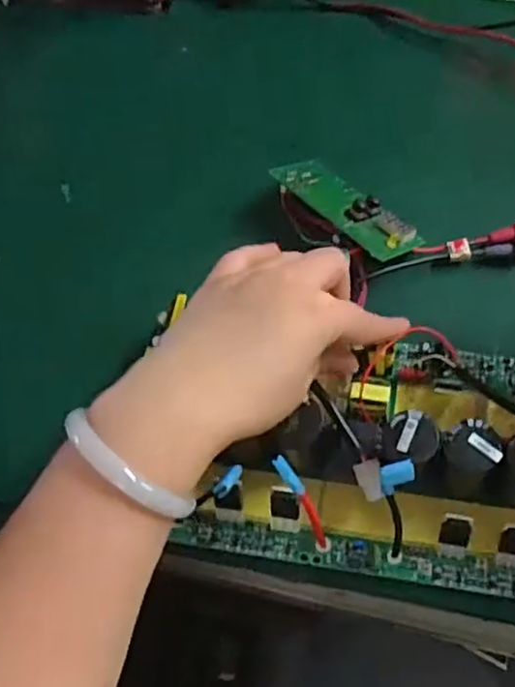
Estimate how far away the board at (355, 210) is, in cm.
44.4
